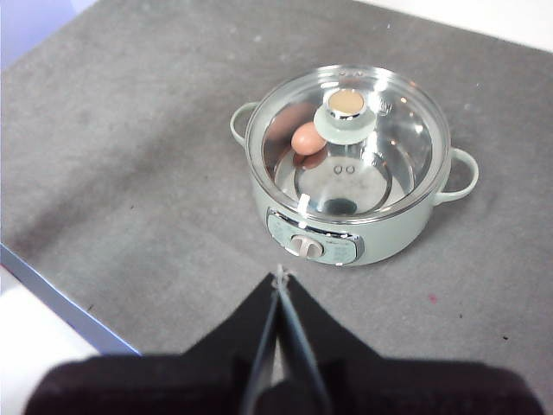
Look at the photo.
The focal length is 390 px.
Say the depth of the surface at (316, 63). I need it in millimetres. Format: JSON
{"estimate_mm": 726}
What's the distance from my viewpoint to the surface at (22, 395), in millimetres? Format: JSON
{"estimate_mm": 479}
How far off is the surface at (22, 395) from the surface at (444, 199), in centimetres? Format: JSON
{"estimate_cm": 55.9}
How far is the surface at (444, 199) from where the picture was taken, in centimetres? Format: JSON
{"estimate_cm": 43.3}
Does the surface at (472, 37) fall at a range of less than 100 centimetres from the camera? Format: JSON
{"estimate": true}
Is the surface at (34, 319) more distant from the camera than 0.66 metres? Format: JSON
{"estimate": false}
